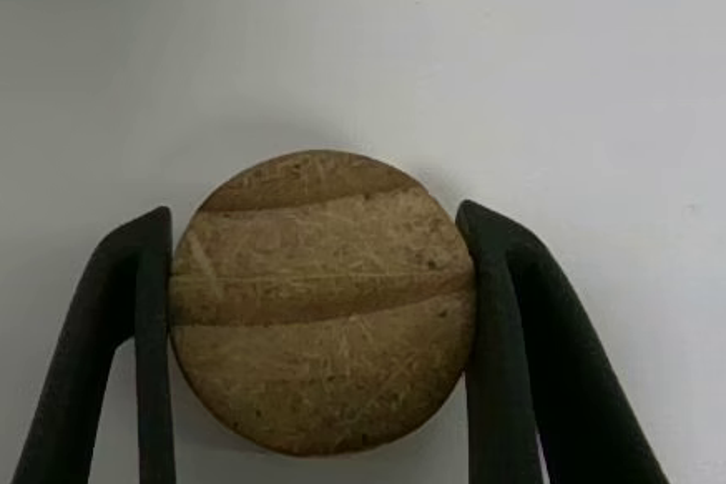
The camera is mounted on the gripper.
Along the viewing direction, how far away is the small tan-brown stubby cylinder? Estimated at 10.5 centimeters.
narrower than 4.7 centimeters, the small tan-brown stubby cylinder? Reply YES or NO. YES.
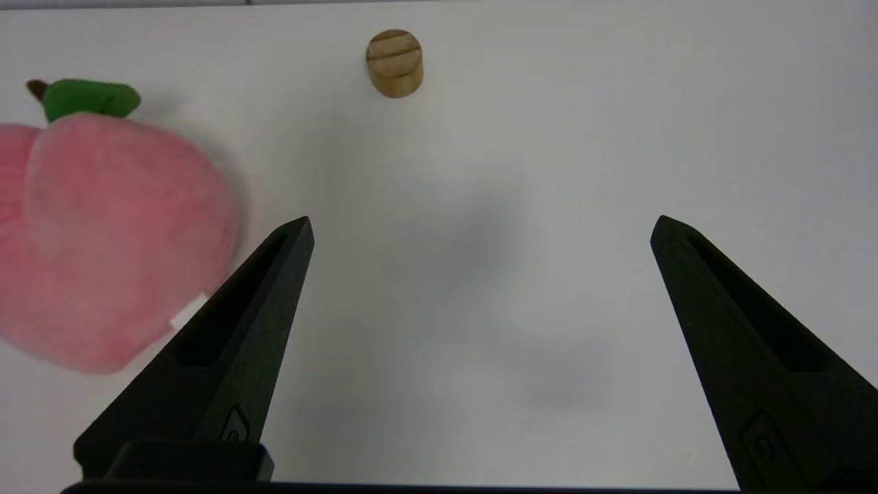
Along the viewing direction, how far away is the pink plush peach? Estimated at 18.2 centimeters.
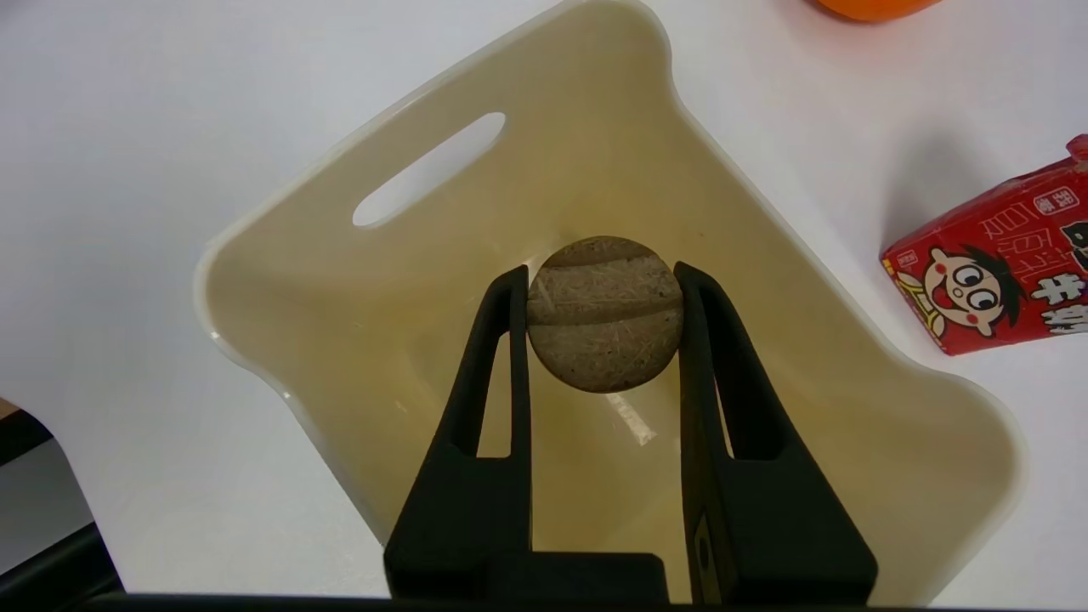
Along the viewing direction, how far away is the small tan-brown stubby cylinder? Estimated at 10.9 centimeters.
